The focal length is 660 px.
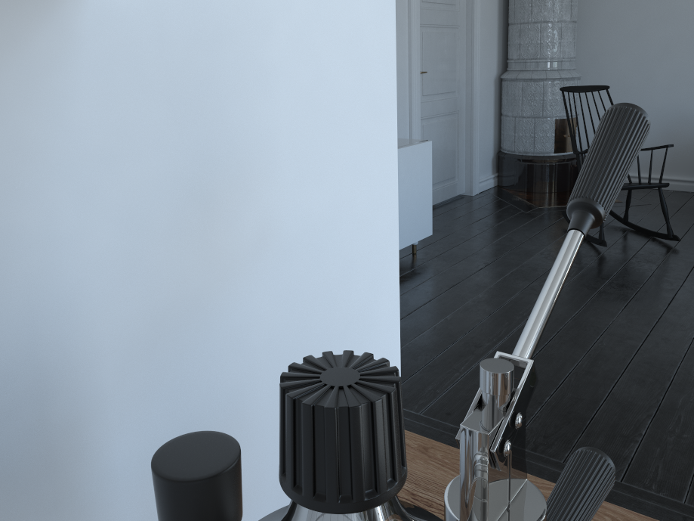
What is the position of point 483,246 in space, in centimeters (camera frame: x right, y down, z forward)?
(91, -10, 445)

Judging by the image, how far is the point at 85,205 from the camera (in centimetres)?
39

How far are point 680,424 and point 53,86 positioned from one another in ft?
8.11

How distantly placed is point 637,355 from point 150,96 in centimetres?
284

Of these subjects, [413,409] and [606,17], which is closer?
[413,409]

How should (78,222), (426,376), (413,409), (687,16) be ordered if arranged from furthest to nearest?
(687,16) → (426,376) → (413,409) → (78,222)

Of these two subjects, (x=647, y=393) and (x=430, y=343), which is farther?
(x=430, y=343)

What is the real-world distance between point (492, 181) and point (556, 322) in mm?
3238

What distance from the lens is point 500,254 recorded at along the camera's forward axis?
168 inches

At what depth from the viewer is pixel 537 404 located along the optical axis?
2.51m

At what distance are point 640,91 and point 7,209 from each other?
20.9ft

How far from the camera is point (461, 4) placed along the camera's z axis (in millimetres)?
5412

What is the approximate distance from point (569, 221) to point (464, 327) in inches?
79.9

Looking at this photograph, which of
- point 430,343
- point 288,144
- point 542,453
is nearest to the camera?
point 288,144

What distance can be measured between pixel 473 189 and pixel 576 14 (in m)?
1.81

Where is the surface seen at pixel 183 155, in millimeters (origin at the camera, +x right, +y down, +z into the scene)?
(-110, -71, 444)

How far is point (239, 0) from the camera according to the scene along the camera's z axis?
0.46 m

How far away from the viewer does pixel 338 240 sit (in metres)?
0.60

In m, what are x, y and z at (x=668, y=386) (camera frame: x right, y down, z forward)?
(1.23, 0.48, 2.61)

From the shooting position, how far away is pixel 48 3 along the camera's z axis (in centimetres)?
35

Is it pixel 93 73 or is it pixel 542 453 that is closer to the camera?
pixel 93 73

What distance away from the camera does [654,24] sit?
5628 millimetres

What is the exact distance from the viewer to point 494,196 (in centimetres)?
592
